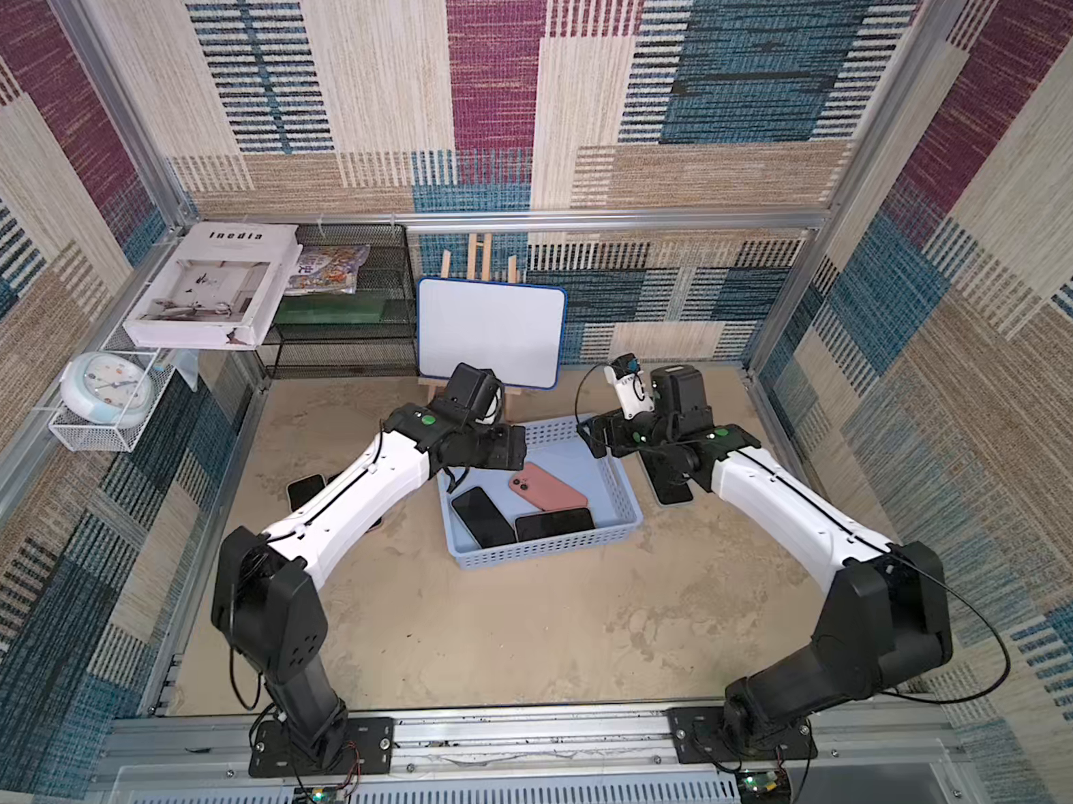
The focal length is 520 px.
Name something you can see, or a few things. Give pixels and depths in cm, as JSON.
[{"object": "colourful snack packet", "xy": [326, 268], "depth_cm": 86.5}, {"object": "aluminium front rail", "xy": [862, 758], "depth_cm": 73.6}, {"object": "clear acrylic shelf", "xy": [103, 438], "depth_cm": 67.3}, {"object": "white round clock", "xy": [113, 391], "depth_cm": 67.7}, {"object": "white book box", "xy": [223, 283], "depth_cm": 76.7}, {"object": "black wire rack", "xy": [367, 331], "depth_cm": 117.1}]
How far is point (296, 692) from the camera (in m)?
0.550
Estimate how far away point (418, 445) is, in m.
0.561
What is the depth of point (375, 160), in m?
0.880
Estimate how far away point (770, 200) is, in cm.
95.7
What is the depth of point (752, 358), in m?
1.239
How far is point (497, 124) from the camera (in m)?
0.840
